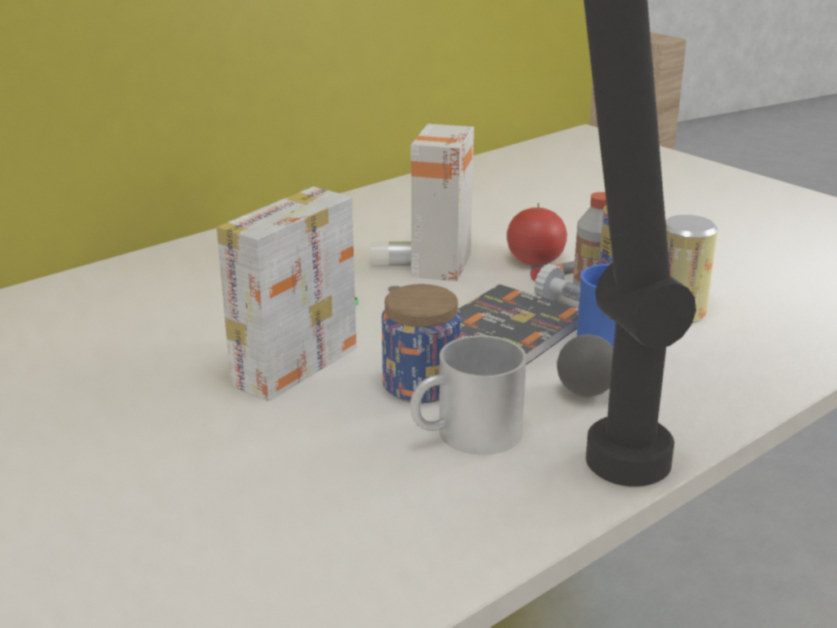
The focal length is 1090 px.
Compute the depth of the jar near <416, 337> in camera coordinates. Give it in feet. about 3.7 feet
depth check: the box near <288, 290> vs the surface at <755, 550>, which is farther the surface at <755, 550>
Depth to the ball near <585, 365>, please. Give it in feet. about 3.8 feet
